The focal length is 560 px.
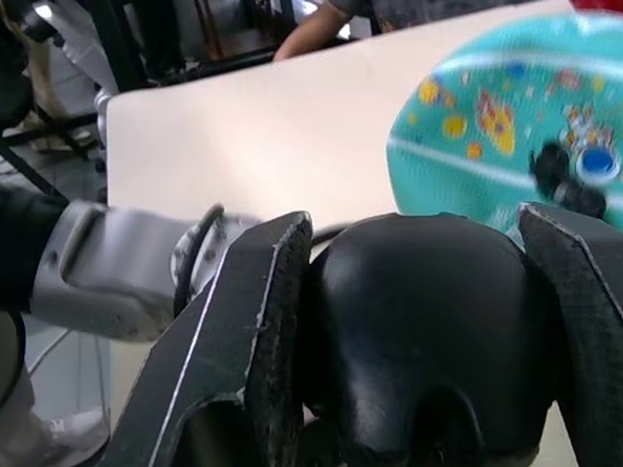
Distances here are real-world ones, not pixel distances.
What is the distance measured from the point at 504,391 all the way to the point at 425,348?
11 millimetres

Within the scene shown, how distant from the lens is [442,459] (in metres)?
0.066

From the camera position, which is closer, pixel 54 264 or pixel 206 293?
pixel 206 293

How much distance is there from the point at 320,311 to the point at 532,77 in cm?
21.5

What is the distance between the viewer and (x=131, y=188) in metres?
0.497

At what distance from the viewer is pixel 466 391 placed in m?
0.066

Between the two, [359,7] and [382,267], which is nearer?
[382,267]

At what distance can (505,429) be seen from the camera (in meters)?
0.065

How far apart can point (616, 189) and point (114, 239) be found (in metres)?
0.230

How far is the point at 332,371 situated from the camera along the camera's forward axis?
73mm

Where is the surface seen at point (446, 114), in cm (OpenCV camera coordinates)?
(6.9, -6.1, 27.8)

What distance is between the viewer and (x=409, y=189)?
0.289 meters

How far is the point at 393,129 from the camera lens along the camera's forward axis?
0.299m

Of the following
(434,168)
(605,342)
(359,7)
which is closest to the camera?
(605,342)

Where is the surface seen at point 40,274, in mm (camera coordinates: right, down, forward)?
(-122, 18, 263)

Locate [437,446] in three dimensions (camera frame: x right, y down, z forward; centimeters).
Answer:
(1.5, 2.5, 6.6)

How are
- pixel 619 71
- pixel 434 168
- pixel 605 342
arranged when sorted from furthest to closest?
pixel 434 168 > pixel 619 71 > pixel 605 342

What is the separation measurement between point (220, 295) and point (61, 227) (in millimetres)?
221

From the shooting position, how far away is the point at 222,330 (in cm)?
6.5

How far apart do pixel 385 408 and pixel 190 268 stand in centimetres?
19.4

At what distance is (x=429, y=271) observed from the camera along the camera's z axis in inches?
2.94

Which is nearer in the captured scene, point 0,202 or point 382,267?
point 382,267

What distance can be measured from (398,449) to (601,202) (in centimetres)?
20.2
